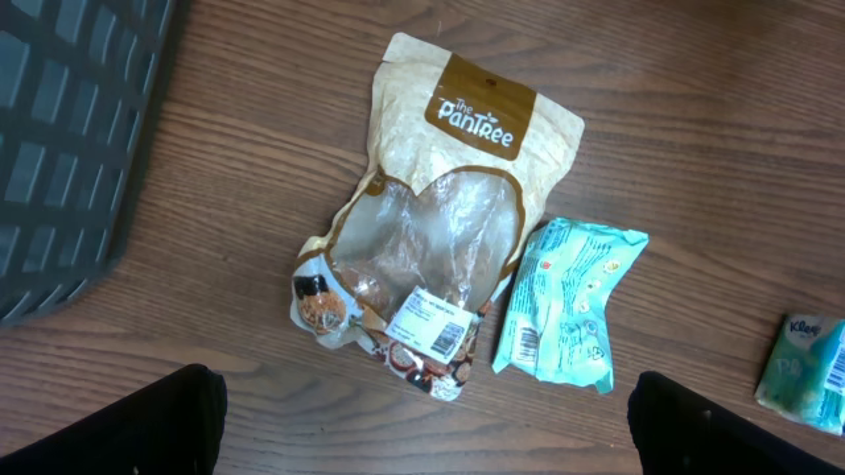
To make the teal packet at pixel (582,255)'s bounding box enclose the brown Pantree pouch as well, do you extend it on the right or left side?

Left.

If the left and right halves of the photo were swapped, would the teal packet at pixel (582,255) end up in the right half?

No.

